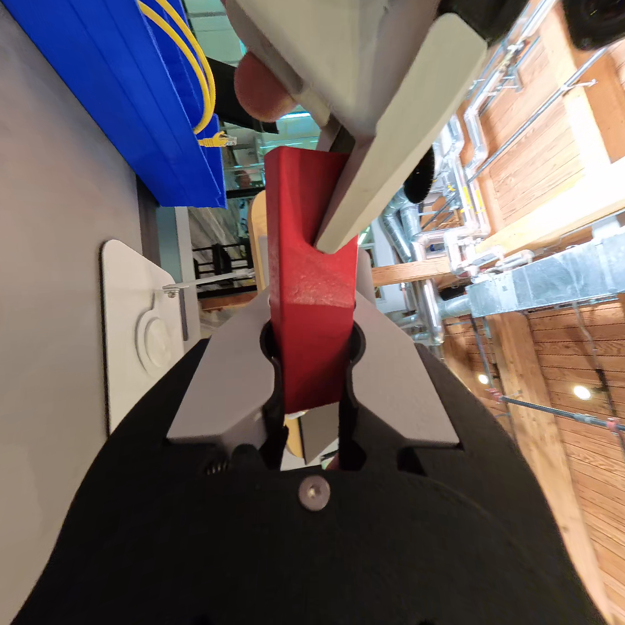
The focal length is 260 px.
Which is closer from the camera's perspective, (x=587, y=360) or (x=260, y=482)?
(x=260, y=482)

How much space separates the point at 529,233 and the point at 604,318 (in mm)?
971

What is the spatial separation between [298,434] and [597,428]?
341.8 cm

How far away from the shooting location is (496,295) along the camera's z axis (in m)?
2.17

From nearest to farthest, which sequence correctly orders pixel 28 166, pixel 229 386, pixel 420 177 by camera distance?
pixel 229 386 → pixel 28 166 → pixel 420 177

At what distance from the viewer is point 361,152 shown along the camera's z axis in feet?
0.22

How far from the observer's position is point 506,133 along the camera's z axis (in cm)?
280.9

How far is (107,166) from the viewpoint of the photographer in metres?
0.30

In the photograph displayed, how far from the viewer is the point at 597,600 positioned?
8.144ft

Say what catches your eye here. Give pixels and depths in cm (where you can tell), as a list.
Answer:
- yellow cable (204,67)
- block (311,338): 9.4 cm

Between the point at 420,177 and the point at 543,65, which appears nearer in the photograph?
the point at 420,177

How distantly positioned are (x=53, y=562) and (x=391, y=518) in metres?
0.06

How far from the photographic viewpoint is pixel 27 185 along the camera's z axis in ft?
0.66

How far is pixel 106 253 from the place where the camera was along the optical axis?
27.1 cm

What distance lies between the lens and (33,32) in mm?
219

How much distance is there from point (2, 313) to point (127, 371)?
0.12 meters

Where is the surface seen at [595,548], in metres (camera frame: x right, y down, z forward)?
(2.733, 2.284, 2.532)

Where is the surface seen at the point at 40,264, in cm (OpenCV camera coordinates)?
(-20.8, -3.7, 20.1)
